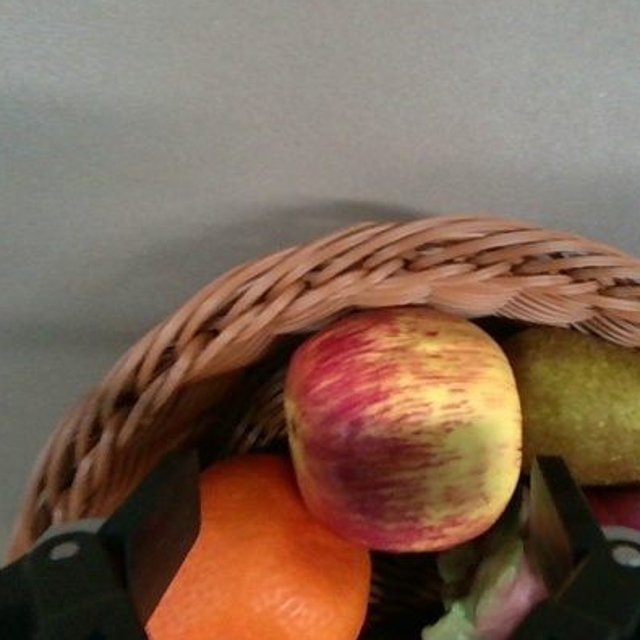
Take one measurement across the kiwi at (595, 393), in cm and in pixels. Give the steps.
True size ~ 4.4 cm
Edge pixels: (595, 339), (595, 485)
Apparent size = 485 - 339 = 146 px
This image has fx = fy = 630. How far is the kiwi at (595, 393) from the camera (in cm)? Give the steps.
Distance = focal length * true size / apparent size = 630 * 4.4 / 146 = 19.0 cm
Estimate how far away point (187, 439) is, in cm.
19.8
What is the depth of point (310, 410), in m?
0.165
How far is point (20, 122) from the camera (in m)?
0.201
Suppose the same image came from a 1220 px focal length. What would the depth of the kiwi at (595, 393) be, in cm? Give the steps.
Distance = focal length * true size / apparent size = 1220 * 4.4 / 146 = 36.8 cm
